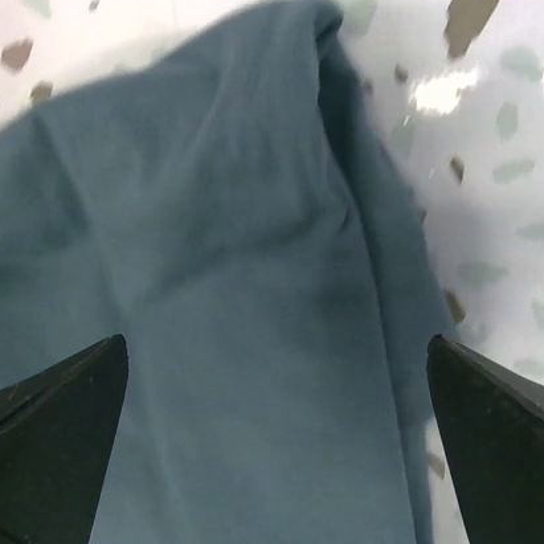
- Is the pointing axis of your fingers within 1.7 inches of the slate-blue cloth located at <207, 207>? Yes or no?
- Yes
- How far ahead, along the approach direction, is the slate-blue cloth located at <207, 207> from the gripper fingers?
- Roughly 2.8 inches.
